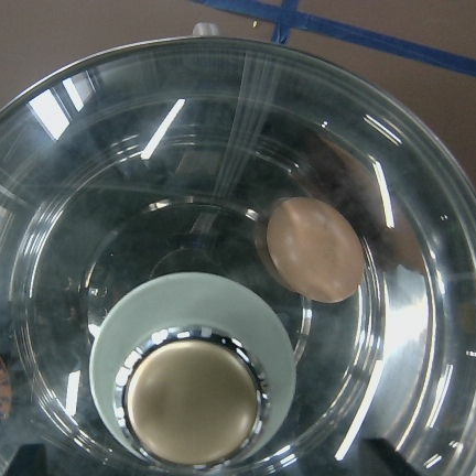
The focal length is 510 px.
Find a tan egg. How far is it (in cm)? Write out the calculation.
Position in the image: (315, 250)
Edge pixels: (289, 198), (340, 300)
Apparent span = √((340 - 289)² + (300 - 198)²) = 114 px
Actual span ≈ 5.6 cm
Distance = focal length · actual span / apparent span = 510 · 5.6 / 114 = 25.1 cm
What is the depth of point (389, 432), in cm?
22.9
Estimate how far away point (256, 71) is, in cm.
19.6
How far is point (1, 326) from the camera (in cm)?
23.4
